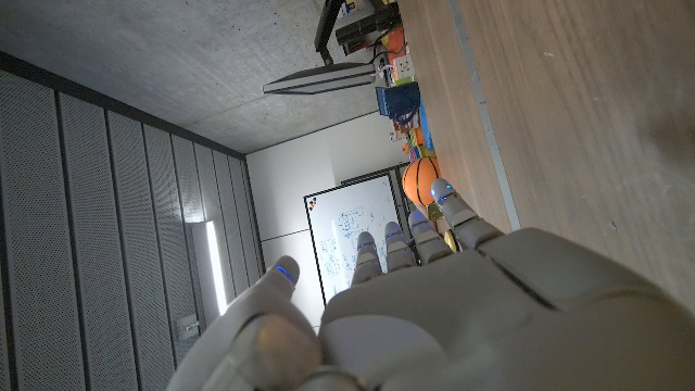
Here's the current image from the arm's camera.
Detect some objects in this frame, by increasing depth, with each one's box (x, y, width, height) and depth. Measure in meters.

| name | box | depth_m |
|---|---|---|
| orange basketball | [403, 157, 38, 48] | 0.580 |
| white power outlet box | [394, 53, 21, 26] | 0.718 |
| computer monitor | [263, 63, 113, 31] | 0.772 |
| whiteboard | [304, 174, 95, 129] | 2.078 |

